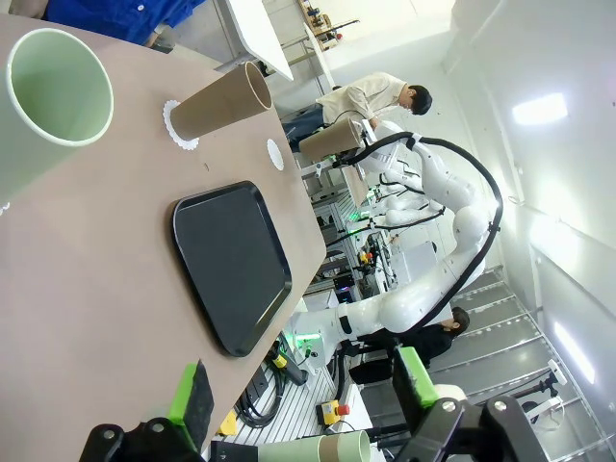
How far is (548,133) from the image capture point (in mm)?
2739

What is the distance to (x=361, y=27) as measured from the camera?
399.1 centimetres

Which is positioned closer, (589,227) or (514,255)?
(589,227)

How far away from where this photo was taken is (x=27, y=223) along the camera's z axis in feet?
0.829

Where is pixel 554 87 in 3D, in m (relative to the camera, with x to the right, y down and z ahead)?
(2.200, -1.303, 2.339)

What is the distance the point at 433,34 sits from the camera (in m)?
3.520

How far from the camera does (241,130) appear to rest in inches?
31.19

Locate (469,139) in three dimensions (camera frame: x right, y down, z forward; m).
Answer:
(2.410, -1.408, 4.672)

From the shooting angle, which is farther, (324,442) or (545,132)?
(545,132)

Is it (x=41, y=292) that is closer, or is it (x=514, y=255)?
(x=41, y=292)

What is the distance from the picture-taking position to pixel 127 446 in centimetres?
8.8

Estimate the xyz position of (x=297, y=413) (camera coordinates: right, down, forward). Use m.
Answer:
(-0.026, 0.526, 0.933)

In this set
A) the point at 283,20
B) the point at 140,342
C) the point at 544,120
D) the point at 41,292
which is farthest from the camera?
the point at 283,20

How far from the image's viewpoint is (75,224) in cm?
31.1

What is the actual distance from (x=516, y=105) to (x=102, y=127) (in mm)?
4056

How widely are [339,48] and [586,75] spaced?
9.178ft

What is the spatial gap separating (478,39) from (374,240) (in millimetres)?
2844

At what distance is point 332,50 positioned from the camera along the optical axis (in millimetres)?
3795

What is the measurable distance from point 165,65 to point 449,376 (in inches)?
159.64

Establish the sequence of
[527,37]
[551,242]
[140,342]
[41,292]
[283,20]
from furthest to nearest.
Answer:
[283,20] > [551,242] > [527,37] > [140,342] > [41,292]

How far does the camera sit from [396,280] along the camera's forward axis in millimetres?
2679

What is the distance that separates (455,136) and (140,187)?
16.837 ft

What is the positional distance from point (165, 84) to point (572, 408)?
159.33 inches
